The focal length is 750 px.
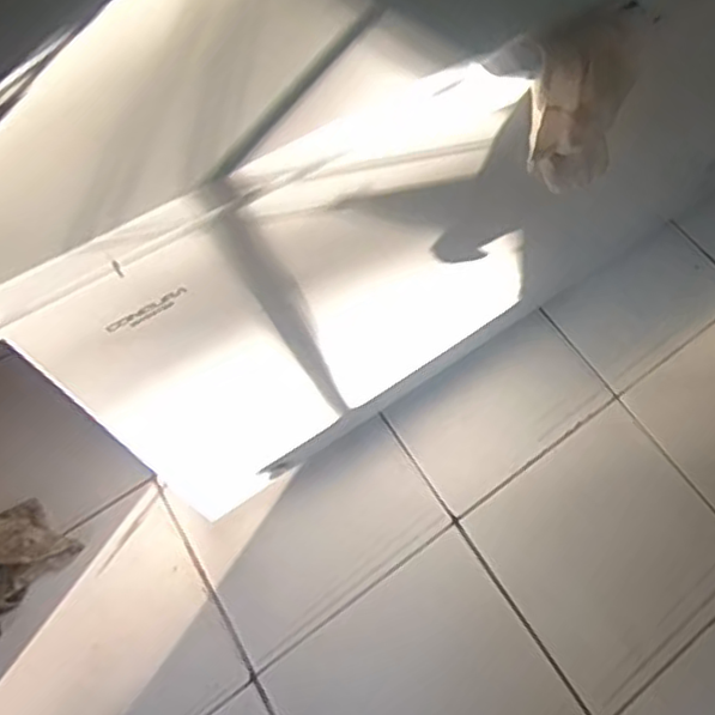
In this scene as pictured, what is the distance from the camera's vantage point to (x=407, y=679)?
52.90 inches

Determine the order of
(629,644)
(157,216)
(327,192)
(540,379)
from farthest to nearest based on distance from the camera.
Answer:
(540,379) > (629,644) > (327,192) > (157,216)

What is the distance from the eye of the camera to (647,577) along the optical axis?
134.2 centimetres

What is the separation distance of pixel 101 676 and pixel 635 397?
100.1 centimetres

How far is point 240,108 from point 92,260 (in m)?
0.206

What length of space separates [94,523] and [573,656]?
855mm

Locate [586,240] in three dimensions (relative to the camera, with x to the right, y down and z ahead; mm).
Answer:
(450, -230, 1407)

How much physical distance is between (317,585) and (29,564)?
1.589 ft

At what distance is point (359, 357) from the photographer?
121.5 cm

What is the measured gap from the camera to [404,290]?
111.4cm

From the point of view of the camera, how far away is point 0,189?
30.02 inches

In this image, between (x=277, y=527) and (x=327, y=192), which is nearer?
(x=327, y=192)

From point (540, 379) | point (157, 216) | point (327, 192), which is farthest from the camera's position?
point (540, 379)

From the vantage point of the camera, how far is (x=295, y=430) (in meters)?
1.317

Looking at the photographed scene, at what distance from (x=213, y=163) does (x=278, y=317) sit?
272 millimetres

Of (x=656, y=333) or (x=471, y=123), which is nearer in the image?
(x=471, y=123)

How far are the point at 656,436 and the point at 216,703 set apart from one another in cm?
87.3

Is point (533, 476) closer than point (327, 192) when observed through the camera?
No

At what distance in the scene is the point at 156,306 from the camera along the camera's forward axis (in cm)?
84.4

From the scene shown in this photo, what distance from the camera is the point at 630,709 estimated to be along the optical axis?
4.170ft

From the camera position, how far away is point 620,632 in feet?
4.319

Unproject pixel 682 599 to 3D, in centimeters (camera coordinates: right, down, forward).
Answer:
(57.0, 41.6, 131.9)

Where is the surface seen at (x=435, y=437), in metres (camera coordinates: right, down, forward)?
(0.153, 0.141, 1.437)
